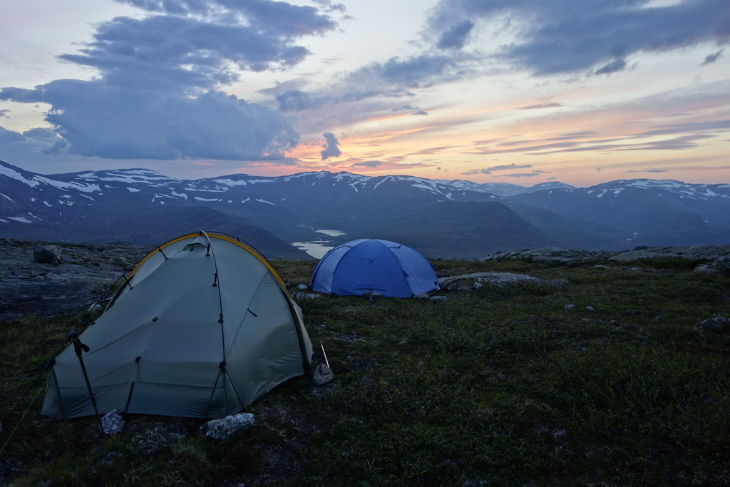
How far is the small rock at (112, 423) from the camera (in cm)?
298.0
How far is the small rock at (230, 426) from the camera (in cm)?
297.0
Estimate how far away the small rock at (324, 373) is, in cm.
403.0
